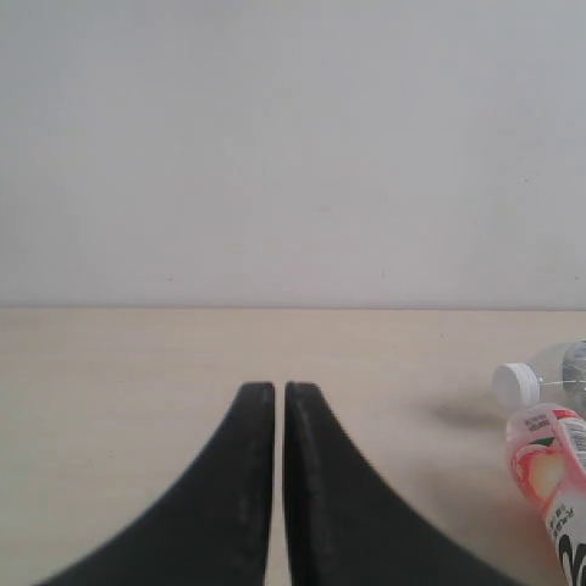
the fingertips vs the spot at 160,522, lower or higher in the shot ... Higher
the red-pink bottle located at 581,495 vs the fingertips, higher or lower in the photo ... Lower
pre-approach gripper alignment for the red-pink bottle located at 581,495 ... Right by 6 inches and down by 6 inches
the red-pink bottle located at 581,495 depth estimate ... 12 inches
